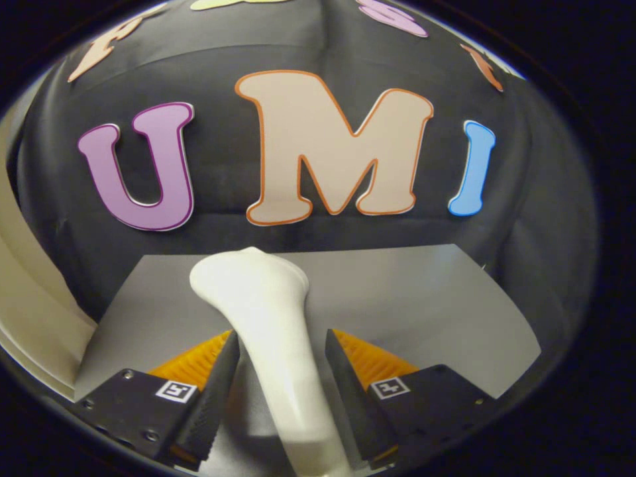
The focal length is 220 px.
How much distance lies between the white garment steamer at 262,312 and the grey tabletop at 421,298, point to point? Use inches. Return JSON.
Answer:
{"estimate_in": 6.9}
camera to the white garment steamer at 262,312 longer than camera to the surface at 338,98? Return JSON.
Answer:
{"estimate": false}
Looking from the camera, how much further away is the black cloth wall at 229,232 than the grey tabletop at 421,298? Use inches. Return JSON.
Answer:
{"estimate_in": 7.6}
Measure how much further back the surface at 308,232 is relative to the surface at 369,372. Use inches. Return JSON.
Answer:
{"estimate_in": 13.9}
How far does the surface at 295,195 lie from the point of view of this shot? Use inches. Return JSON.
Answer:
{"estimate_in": 14.9}
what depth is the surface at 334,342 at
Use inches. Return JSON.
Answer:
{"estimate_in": 5.0}
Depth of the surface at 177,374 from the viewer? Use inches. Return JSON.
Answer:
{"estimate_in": 2.6}
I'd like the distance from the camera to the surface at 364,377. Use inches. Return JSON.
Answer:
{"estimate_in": 3.2}
